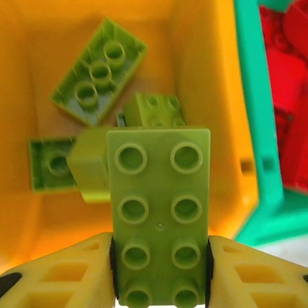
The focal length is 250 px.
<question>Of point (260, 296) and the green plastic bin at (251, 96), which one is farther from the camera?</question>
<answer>green plastic bin at (251, 96)</answer>
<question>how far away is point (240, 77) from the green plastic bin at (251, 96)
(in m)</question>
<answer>0.011</answer>
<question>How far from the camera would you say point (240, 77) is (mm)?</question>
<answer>117</answer>
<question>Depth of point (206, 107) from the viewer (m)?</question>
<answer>0.136</answer>
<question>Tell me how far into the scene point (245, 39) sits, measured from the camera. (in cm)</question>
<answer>11.7</answer>
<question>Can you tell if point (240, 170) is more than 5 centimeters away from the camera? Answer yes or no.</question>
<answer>yes</answer>
